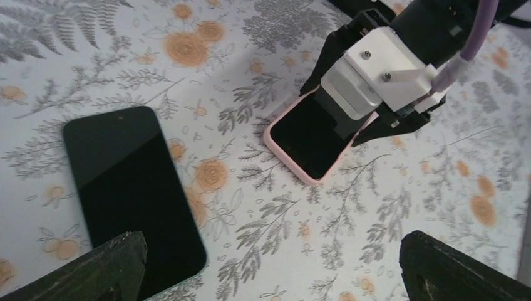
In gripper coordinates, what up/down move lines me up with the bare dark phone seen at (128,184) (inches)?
down: 1.6 in
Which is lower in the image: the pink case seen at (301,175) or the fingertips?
the fingertips
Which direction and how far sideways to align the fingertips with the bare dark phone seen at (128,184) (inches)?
left: 4.3 in
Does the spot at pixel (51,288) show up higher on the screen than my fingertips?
no
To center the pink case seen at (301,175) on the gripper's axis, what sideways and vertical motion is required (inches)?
right: 1.2 in, down: 2.4 in
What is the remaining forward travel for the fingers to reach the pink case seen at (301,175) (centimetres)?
15.5 cm
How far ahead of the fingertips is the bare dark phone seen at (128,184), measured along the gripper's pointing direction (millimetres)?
103 mm
